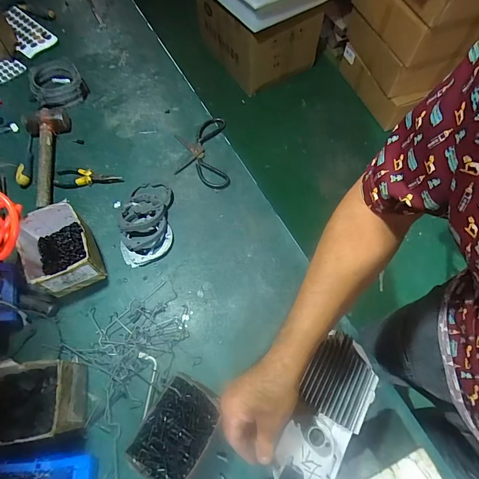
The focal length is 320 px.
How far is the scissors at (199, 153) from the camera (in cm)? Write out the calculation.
Edges: (216, 117), (216, 190)
True size across the line of sight ≈ 17.9 cm
Size in pixels = 190 - 117 = 73 px
Distance from the camera = focal length × true size / size in pixels = 320 × 17.9 / 73 = 78.5 cm
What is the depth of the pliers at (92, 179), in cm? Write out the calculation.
Edges: (53, 184), (123, 178)
True size across the line of sight ≈ 16.5 cm
Size in pixels = √((123 - 53)² + (184 - 178)²) = 70 px
Distance from the camera = focal length × true size / size in pixels = 320 × 16.5 / 70 = 75.4 cm
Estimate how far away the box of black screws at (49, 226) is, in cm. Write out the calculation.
Edges: (41, 208), (73, 292)
True size across the line of sight ≈ 17.9 cm
Size in pixels = √((73 - 41)² + (292 - 208)²) = 90 px
Distance from the camera = focal length × true size / size in pixels = 320 × 17.9 / 90 = 63.6 cm
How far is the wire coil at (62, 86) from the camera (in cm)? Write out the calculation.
Edges: (30, 88), (88, 88)
True size across the line of sight ≈ 15.4 cm
Size in pixels = 88 - 30 = 58 px
Distance from the camera = focal length × true size / size in pixels = 320 × 15.4 / 58 = 85.0 cm
